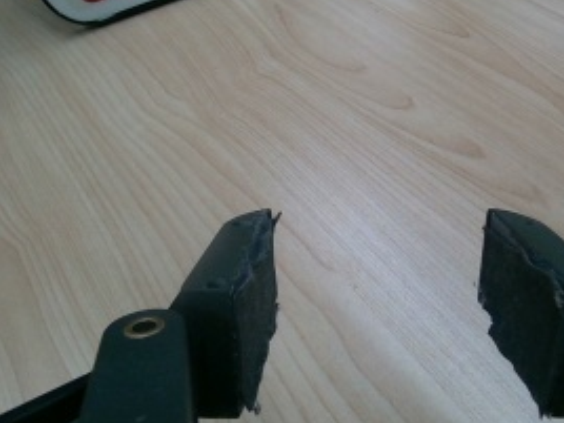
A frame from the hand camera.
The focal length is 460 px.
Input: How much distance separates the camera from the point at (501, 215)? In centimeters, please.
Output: 9.3 cm
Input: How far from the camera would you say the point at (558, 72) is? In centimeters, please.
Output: 23.2 cm
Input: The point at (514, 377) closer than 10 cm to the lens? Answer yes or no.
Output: no
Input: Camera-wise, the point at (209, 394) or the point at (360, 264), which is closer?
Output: the point at (209, 394)
